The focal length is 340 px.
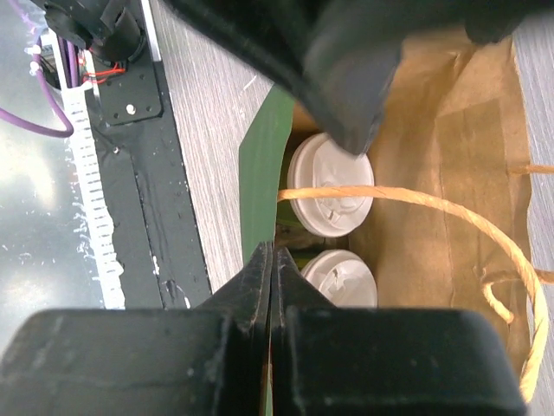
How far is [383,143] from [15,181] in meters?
0.427

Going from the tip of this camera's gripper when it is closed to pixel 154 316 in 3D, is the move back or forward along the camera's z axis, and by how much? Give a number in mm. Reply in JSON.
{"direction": "back", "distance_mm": 116}

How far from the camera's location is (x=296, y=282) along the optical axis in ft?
0.309

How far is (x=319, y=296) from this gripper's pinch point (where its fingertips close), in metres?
0.064

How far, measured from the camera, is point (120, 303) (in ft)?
1.337

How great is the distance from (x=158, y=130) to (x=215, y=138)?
7.0 cm

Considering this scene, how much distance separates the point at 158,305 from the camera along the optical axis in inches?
16.10

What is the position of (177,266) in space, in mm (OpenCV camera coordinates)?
(-123, 71, 411)

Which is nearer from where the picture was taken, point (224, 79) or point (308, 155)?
point (308, 155)

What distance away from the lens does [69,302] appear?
1.331 ft

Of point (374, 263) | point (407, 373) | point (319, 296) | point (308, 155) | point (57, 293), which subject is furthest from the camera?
point (57, 293)

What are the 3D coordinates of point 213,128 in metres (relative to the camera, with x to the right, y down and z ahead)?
(-0.080, -0.097, 0.417)

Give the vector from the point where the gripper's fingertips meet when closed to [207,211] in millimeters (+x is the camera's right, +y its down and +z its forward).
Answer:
(-84, -13, 265)

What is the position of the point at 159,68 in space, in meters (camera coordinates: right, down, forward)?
(-0.147, -0.172, 0.417)

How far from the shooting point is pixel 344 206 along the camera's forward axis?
249 mm

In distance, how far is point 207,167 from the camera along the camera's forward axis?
0.416 metres

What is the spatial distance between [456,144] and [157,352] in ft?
0.643

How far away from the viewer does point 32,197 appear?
0.407 meters

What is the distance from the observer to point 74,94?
1.352ft

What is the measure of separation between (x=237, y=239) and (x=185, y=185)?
0.091m

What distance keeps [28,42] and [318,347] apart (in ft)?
1.755

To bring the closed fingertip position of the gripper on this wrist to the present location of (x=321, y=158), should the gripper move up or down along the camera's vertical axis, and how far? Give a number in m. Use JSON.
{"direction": "up", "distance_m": 0.054}

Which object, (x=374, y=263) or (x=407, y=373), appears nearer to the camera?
(x=407, y=373)

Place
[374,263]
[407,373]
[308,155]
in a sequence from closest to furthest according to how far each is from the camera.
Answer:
[407,373] < [308,155] < [374,263]

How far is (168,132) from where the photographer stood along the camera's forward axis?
0.415m

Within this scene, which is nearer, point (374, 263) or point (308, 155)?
point (308, 155)

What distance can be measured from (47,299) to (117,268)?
0.092 metres
